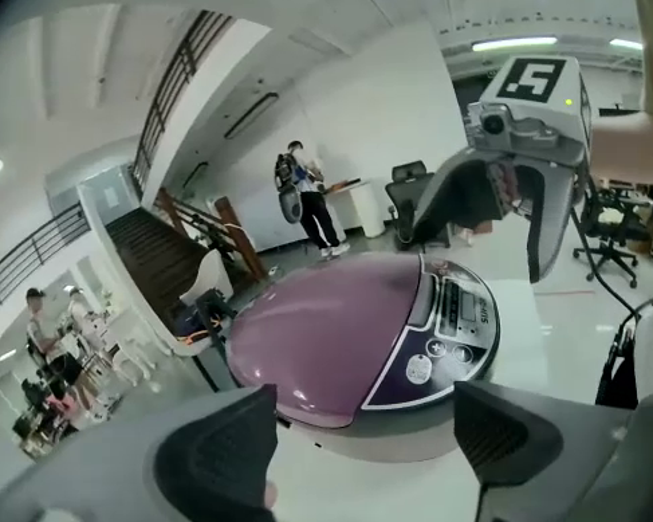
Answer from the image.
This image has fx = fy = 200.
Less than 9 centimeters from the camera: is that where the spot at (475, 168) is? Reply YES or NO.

NO.

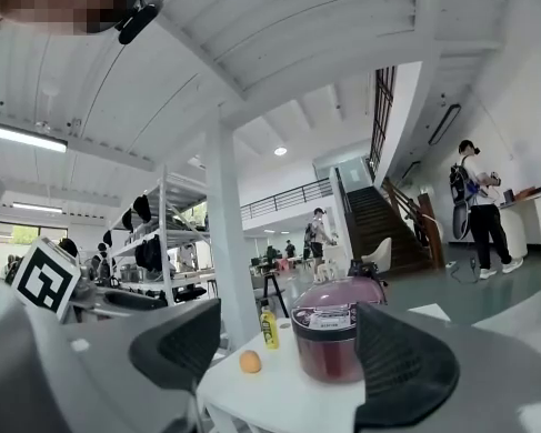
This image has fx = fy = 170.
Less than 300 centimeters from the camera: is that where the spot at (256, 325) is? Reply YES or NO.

YES.

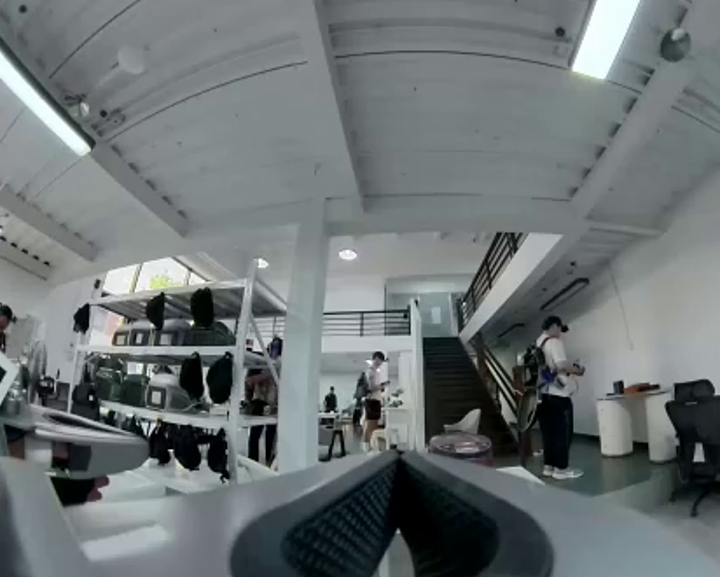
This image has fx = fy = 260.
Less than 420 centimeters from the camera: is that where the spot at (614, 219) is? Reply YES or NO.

YES.

